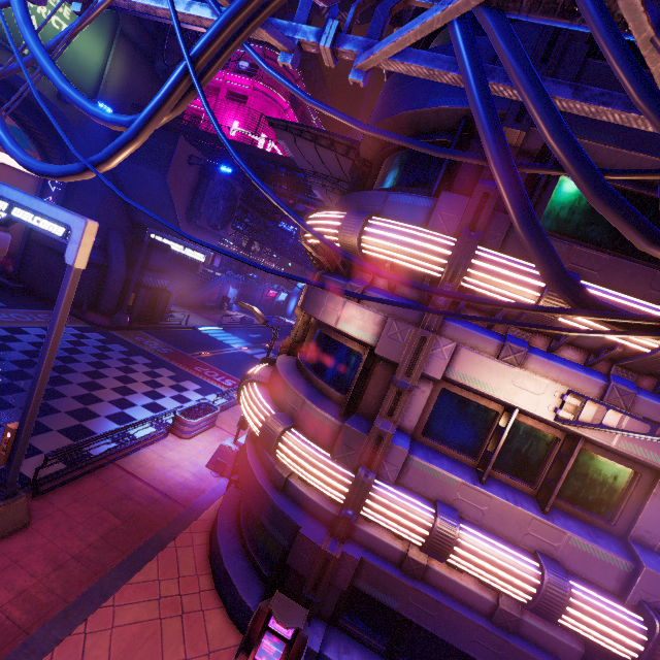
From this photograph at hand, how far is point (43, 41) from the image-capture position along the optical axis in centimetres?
1642

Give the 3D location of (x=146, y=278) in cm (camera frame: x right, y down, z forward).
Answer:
(-1449, -404, 2612)

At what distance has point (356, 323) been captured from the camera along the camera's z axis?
670cm

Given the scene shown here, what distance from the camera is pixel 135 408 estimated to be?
573 inches

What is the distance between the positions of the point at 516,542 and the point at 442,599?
6.09ft

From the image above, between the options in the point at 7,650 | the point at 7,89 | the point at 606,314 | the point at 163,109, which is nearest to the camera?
the point at 606,314

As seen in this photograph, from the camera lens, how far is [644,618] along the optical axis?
209 inches

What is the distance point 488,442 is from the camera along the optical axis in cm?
660

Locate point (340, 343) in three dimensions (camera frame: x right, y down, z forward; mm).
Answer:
(256, 329, 7801)

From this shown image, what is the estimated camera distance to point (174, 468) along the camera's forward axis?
1157cm

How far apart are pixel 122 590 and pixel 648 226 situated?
35.5 feet

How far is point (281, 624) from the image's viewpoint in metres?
5.86

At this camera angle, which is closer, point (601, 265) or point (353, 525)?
point (601, 265)

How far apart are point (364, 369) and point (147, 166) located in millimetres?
22119

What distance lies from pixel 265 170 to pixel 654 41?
38488mm

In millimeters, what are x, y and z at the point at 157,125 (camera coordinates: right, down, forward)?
(-2163, -2564, 4133)

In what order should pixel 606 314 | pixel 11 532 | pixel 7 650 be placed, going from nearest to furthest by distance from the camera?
pixel 606 314 < pixel 7 650 < pixel 11 532

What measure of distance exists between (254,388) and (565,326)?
6.84 meters

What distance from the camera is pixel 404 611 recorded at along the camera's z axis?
6520mm

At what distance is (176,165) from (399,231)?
68.0ft

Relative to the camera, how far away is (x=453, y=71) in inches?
160

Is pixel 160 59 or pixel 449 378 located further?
pixel 160 59

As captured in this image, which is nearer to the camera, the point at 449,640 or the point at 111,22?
the point at 449,640
